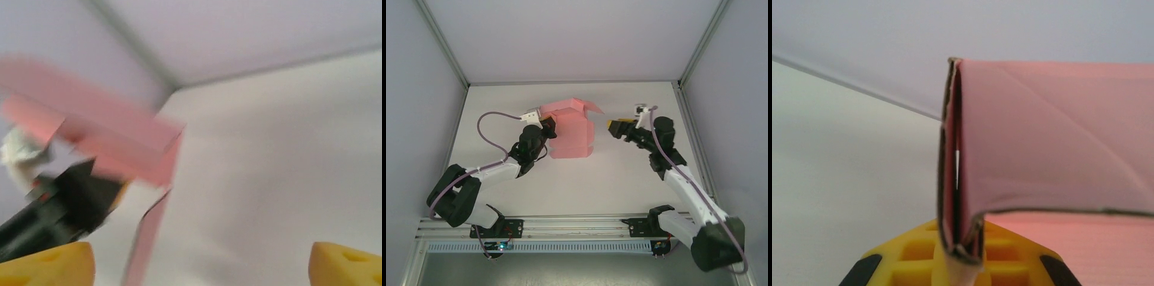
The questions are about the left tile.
From the camera's viewpoint, is point column 189, row 267 closer in than the blurred box near column 101, row 135?
no
Please report the distance between the lens and point column 241, row 188. No need to be exact. Answer in a sentence.
The distance between the lens and point column 241, row 188 is 47 cm.
quick check: point column 119, row 16 or point column 218, row 152 closer to cam? Answer in a sentence.
Measured from the camera, the closer of point column 119, row 16 and point column 218, row 152 is point column 218, row 152.
Say whether point column 118, row 95 is located less than 49 cm from the camera that shot this.
no
How much distance separates the camera from point column 356, row 101? No need to be exact. Answer in a sentence.
Seen from the camera, point column 356, row 101 lies at a depth of 42 cm.
